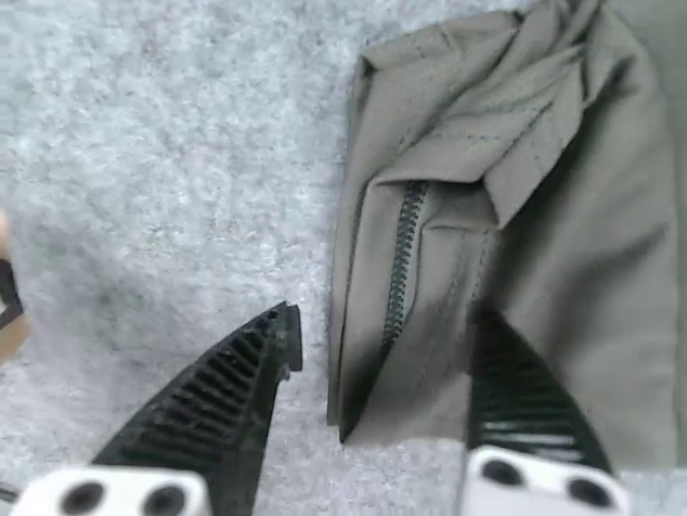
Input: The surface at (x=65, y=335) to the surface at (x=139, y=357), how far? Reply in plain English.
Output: I get 2.3 centimetres.
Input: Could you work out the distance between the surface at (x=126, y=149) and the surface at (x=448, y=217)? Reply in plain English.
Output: Close to 8.3 centimetres.
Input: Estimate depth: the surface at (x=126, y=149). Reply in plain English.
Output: Maybe 12.6 centimetres.
